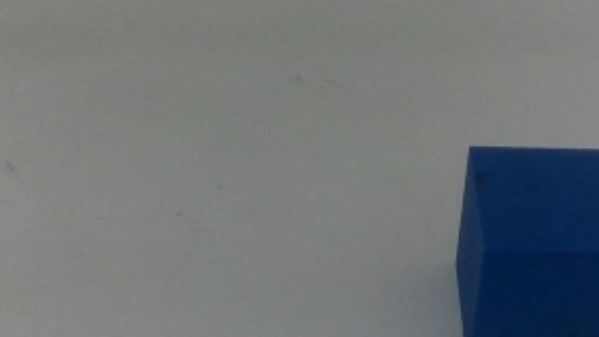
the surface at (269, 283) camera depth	33 cm.
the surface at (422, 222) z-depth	36 cm.
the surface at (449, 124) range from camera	41 cm.
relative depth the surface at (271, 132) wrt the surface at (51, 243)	6 cm.
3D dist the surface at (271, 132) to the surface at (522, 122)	11 cm.
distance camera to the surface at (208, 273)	34 cm.
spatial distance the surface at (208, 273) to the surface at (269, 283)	2 cm.
